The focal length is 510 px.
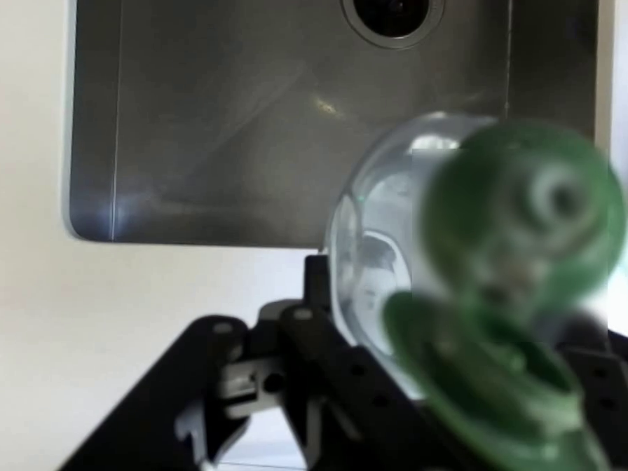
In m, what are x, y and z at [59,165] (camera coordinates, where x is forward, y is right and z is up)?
(0.351, -0.174, 0.048)

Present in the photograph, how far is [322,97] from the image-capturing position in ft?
1.828

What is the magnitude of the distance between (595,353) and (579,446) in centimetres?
3.3

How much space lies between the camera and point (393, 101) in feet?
1.875

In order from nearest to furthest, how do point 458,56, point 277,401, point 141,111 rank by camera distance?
point 277,401 < point 141,111 < point 458,56

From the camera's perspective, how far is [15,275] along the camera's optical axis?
34.7 centimetres

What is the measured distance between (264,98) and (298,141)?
2.26 inches

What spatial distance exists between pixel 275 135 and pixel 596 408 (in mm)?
489

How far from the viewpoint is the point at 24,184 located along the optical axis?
348 mm

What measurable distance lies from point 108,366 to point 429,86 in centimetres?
43.6

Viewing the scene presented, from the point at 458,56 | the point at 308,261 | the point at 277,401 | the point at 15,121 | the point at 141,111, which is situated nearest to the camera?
the point at 277,401

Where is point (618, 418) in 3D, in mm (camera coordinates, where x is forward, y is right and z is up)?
(84, 50, -30)

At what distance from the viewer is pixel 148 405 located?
0.092m

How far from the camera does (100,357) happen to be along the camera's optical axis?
0.355m

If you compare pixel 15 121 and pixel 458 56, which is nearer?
pixel 15 121

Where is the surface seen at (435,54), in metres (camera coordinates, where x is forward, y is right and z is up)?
(0.579, 0.137, 0.204)

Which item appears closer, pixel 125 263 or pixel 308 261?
pixel 308 261

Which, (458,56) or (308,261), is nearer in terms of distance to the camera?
(308,261)

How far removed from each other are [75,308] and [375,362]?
31.0cm

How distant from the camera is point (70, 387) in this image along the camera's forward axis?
0.352m

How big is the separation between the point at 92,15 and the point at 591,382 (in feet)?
1.836

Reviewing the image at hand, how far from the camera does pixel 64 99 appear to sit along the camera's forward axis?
0.352 metres

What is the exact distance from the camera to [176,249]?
0.363 m
